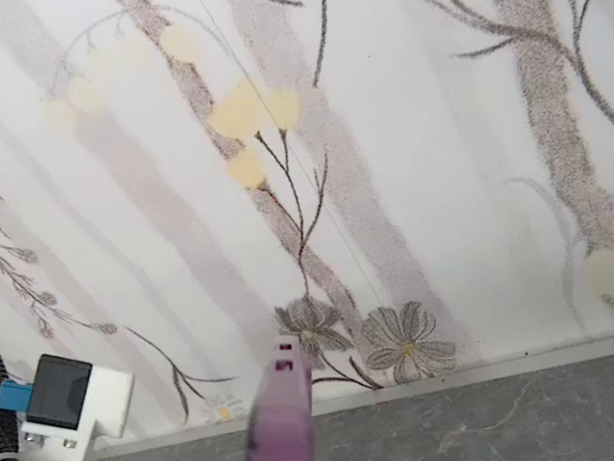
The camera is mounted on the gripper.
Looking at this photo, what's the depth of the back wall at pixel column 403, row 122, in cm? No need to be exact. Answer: Around 54cm.
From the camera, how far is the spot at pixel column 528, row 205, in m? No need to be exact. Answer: The depth is 0.56m.
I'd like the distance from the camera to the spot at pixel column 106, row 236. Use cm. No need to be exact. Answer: Close to 70cm.
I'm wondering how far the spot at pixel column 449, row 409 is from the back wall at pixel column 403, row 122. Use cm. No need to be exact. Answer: Looks like 26cm.
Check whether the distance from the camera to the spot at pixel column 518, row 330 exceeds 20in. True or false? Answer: true
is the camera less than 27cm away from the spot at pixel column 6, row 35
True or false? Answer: false
